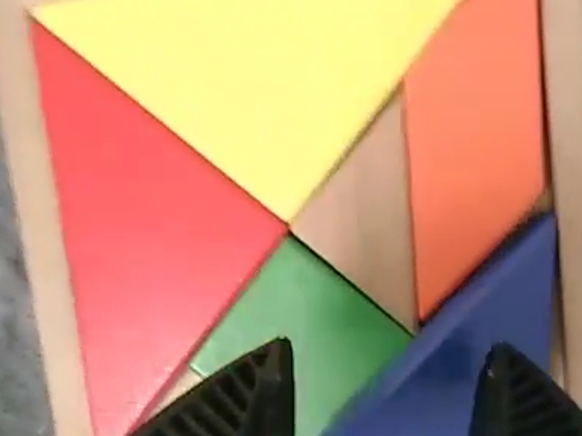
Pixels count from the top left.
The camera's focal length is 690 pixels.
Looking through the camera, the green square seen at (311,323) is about fifteen centimetres away.
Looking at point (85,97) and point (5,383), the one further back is point (5,383).
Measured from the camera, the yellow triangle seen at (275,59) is fifteen centimetres away.
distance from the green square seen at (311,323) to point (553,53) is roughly seven centimetres
